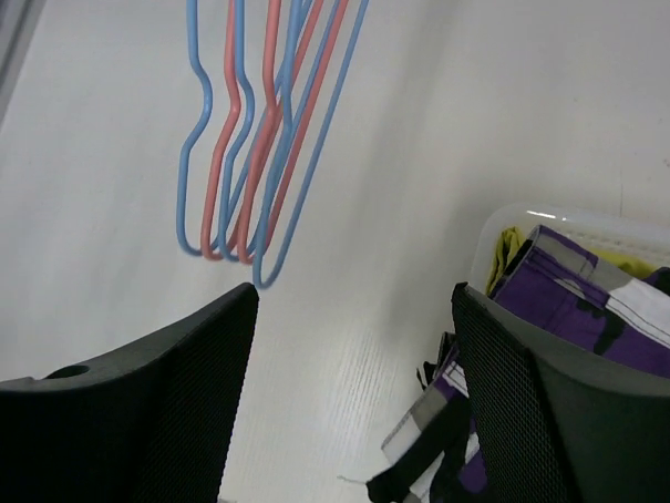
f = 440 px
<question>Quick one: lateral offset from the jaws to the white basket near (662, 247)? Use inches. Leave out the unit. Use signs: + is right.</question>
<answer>10.1</answer>
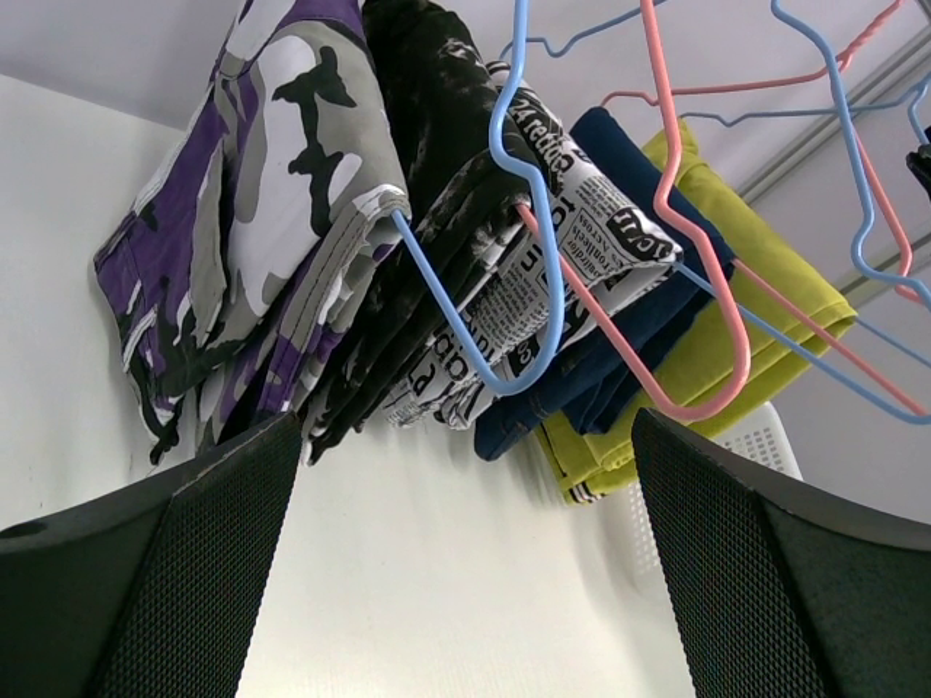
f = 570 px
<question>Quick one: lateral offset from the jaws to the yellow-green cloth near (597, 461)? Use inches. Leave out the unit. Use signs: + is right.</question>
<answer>4.7</answer>
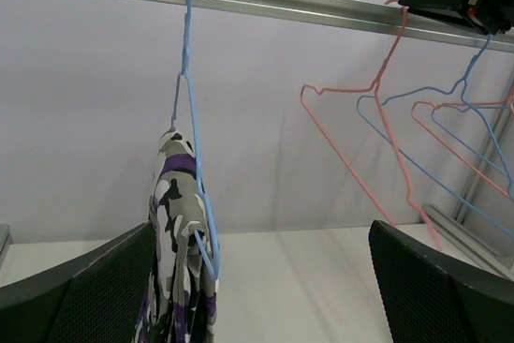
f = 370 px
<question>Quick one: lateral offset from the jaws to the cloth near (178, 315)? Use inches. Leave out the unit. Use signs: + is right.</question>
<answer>-3.2</answer>
